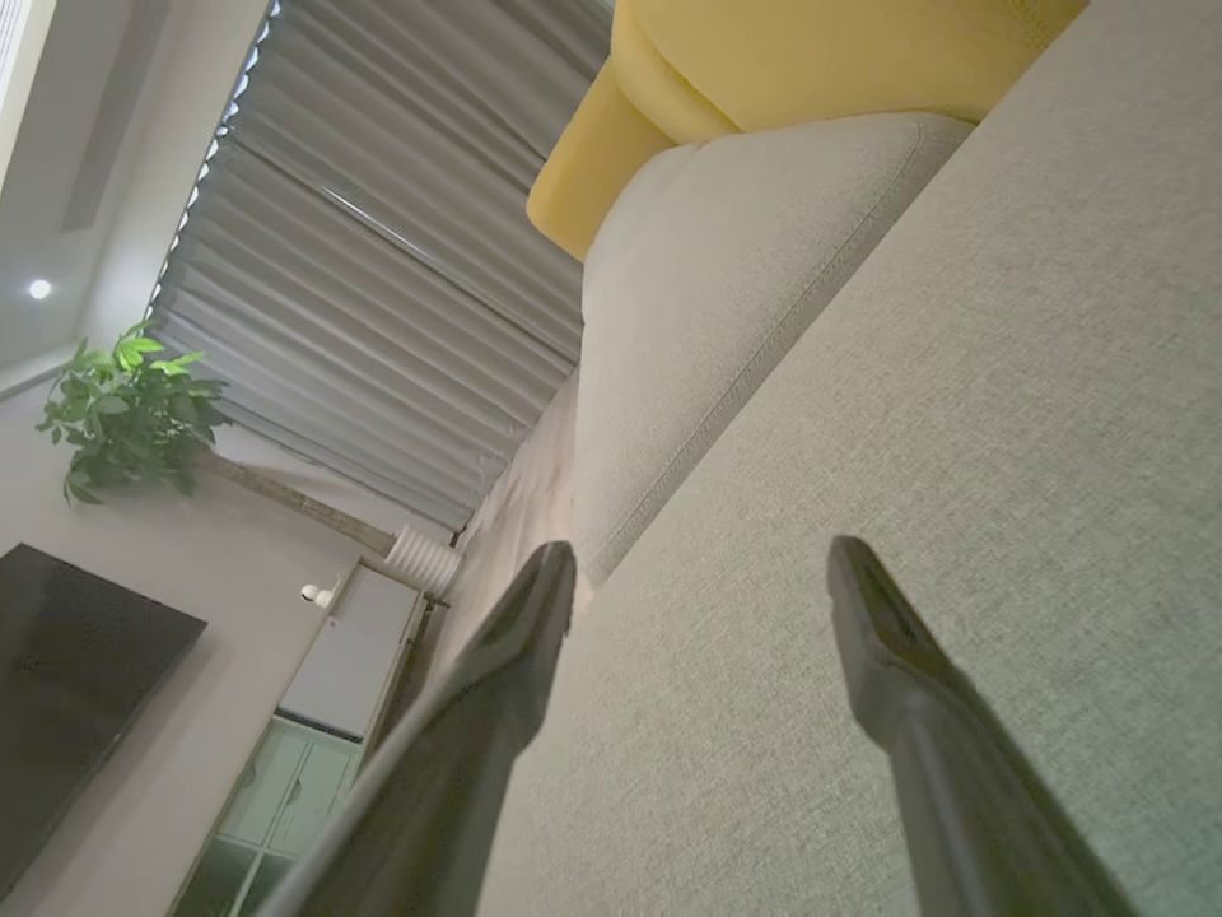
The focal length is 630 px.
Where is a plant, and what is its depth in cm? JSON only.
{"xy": [134, 412], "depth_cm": 267.6}
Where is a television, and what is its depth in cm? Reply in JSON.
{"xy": [21, 676], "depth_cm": 198.9}
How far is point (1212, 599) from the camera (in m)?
0.131
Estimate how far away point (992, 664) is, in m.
0.164
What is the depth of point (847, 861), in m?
0.170
